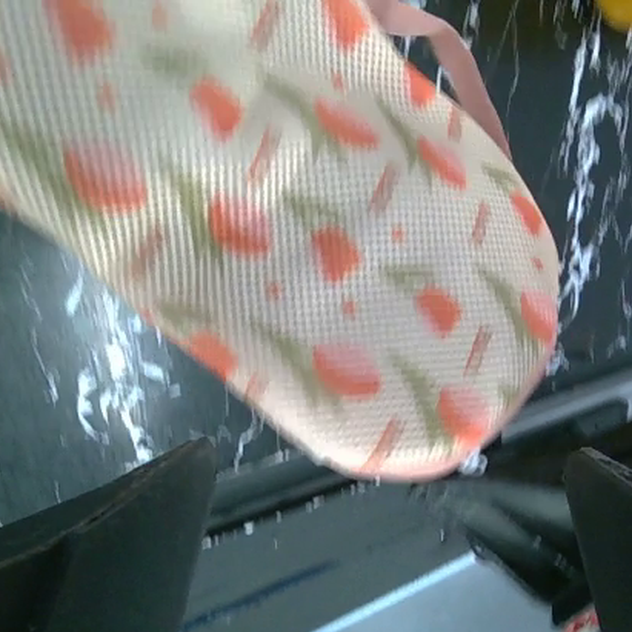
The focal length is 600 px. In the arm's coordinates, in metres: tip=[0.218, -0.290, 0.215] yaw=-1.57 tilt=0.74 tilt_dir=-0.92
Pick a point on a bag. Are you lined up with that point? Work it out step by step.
Bag: pixel (246, 162)
Spot straight below the gripper: (223, 321)
Gap right in the picture ≈ 0.020 m
Gap up in the picture ≈ 0.056 m
Picture right, in the arm's axes = (cos(yaw), sin(yaw)) = (cos(-1.57), sin(-1.57)) = (0.001, -1.000)
Picture up, in the arm's axes = (-sin(yaw), cos(yaw)) = (1.000, 0.001)
Move = gap right × picture right + gap up × picture up = 0.020 × (0.001, -1.000) + 0.056 × (1.000, 0.001) = (0.056, -0.020) m
Target = tip + move = (0.218, -0.290) + (0.056, -0.020) = (0.274, -0.310) m
Distance to move = √(0.056² + (-0.020)²) = 0.059 m
Lined up (within 0.02 m)? 0.059 ≥ 0.02, so no
